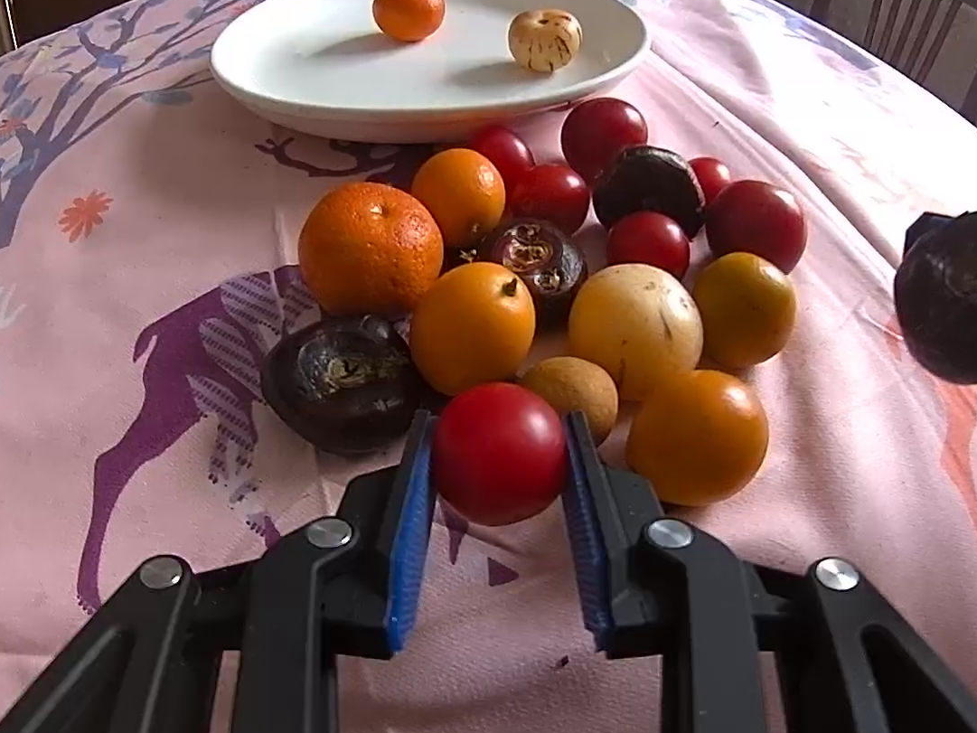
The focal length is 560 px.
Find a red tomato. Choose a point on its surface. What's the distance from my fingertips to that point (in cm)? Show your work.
Where the fingertips would meet: at (495, 438), depth ≈ 13.1 cm
Red tomato: at (496, 462), depth ≈ 10.2 cm
Forward = object depth - fingertip depth = 10.2 - 13.1 = -2.9 cm
Right of the fingertips ≈ 0.0 cm
Down from the fingertips ≈ -0.3 cm
Distance = sqrt(forward^2 + right^2 + down^2) = sqrt((-2.9)^2 + 0.0^2 + (-0.3)^2) = 2.9 cm
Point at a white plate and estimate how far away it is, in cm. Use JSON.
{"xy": [305, 58], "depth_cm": 30.9}
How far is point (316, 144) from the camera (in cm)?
25.4
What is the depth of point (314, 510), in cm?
14.0
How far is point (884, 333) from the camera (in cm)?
18.0
